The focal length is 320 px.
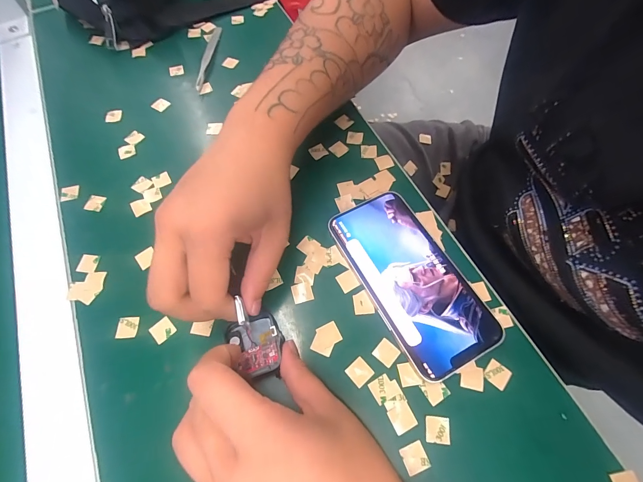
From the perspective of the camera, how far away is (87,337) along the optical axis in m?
0.236

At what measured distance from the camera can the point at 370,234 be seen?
10.34 inches

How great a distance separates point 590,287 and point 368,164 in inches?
7.56

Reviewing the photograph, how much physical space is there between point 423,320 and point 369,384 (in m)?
0.059

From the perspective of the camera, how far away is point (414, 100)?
130.8cm

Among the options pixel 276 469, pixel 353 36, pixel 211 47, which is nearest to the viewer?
pixel 276 469

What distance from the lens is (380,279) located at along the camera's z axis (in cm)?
24.4

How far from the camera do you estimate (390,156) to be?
1.000ft

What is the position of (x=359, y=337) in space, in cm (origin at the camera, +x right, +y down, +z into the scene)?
(2.8, 7.1, 23.4)

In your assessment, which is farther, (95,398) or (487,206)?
(487,206)

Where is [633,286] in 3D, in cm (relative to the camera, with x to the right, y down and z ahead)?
(16.6, 2.4, 17.0)

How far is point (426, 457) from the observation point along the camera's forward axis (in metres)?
0.201

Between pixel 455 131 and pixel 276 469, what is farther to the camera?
pixel 455 131

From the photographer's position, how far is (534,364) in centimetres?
22.3

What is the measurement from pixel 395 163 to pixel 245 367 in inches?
8.54

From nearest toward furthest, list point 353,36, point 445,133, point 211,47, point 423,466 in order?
point 423,466
point 353,36
point 211,47
point 445,133

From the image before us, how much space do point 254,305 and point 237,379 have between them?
6.1 centimetres

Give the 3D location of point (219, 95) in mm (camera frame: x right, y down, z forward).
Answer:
(-111, -159, 349)

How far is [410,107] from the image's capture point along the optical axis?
1332mm

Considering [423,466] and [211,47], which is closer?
[423,466]

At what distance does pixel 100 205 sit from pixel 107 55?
21.9 cm

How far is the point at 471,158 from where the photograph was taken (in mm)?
402

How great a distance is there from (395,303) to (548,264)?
0.354 feet
